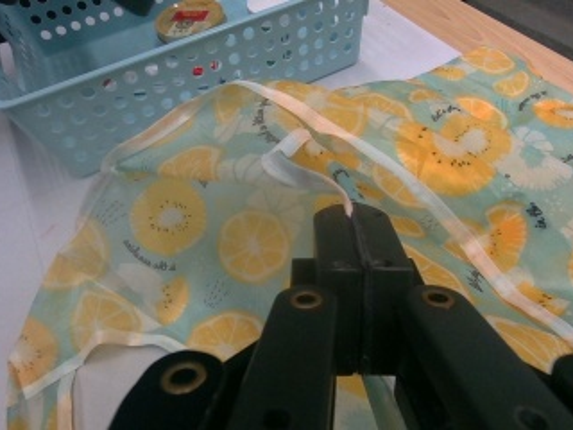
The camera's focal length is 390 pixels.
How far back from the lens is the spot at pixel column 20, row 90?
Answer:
It's about 0.31 m away.
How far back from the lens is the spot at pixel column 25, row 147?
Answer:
It's about 0.35 m away.
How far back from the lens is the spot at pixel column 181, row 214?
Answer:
It's about 0.22 m away.
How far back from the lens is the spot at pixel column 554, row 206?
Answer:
It's about 0.22 m away.
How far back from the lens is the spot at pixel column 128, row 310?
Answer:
It's about 0.24 m away.
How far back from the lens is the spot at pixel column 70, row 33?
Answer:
It's about 0.42 m away.
